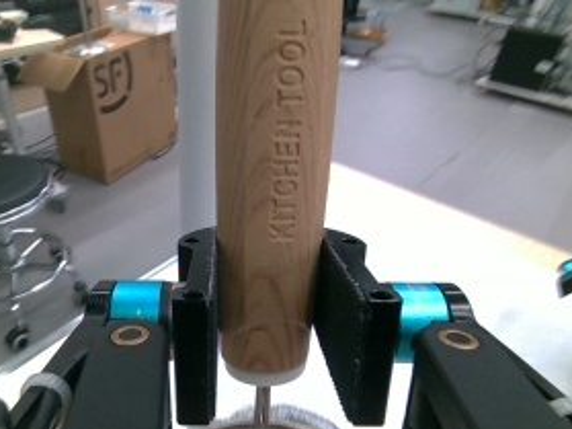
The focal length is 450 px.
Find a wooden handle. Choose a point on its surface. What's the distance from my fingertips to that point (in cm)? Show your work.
Where the fingertips would meet: pixel (263, 276), depth: about 11.4 cm
Wooden handle: pixel (277, 46), depth: about 8.0 cm
Ahead = object depth - fingertip depth = 8.0 - 11.4 = -3.4 cm
Right of the fingertips: about 0.0 cm
Down from the fingertips: about -4.4 cm
Distance = sqrt(ahead^2 + right^2 + down^2) = sqrt((-3.4)^2 + 0.0^2 + (-4.4)^2) = 5.6 cm
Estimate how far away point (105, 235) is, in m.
1.71
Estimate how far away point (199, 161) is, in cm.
15.8
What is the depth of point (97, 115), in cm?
179.9
